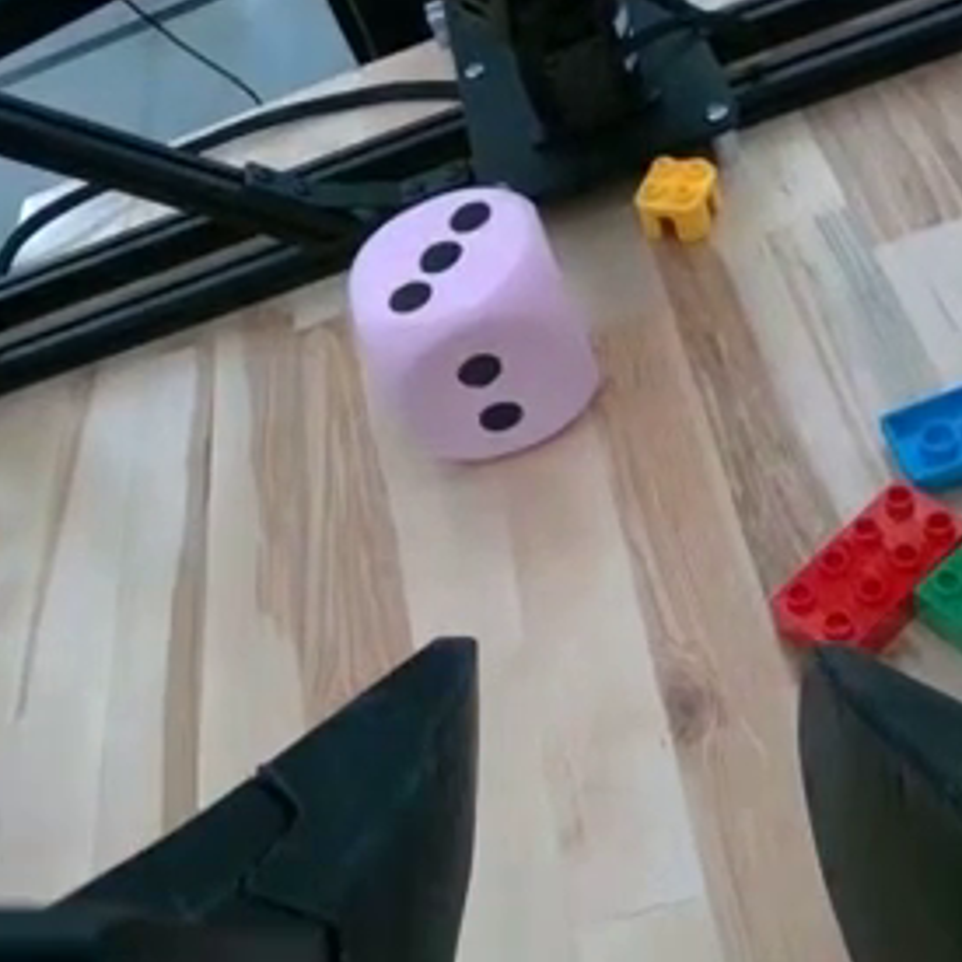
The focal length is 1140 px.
From the camera's angle, does the red block seen at column 841, row 603 head right if it's pushed at the small yellow block seen at column 680, row 194?
1. yes
2. no
2
Measured horizontally, which is nearer the right border of the photo: the pink die seen at column 460, row 306 or the red block seen at column 841, row 603?
1. the red block
2. the pink die
1
In a top-to-bottom list of what's in the photo, would the pink die seen at column 460, row 306 be placed ahead of the red block seen at column 841, row 603?
1. yes
2. no
1
Seen from the camera, does reaching the pink die seen at column 460, row 306 from its right put the hand between the small yellow block seen at column 680, row 194 and the pink die seen at column 460, row 306?
1. no
2. yes
2
